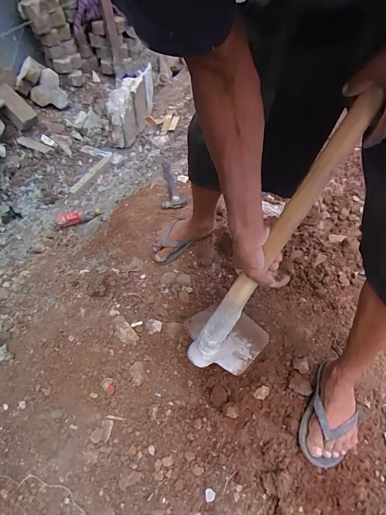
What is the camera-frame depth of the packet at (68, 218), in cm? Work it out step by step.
Opposite edges: (56, 222), (80, 216)
Physical size parallel to the image plane ~ 11.4 cm
Size in pixels = sqrt((80 - 56)**2 + (222 - 216)**2) = 25 px
Focal length ~ 310 px
Depth = focal length * physical size / size in pixels = 310 * 11.4 / 25 = 141.4 cm
